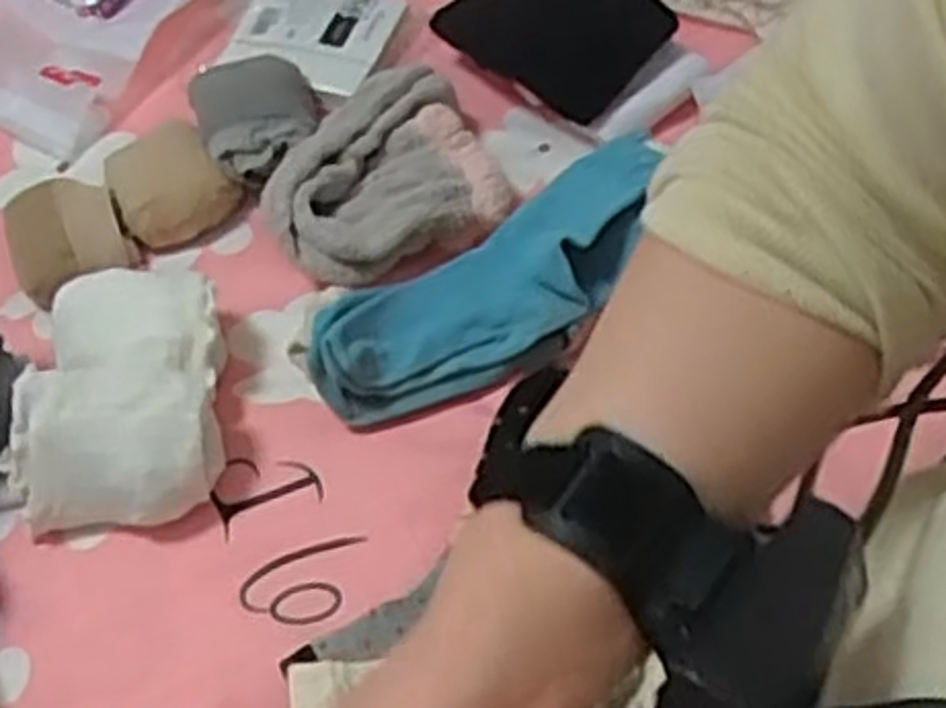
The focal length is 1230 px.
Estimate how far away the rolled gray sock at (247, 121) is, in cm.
70.3
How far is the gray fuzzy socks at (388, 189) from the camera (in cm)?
66.3
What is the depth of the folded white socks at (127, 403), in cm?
59.1
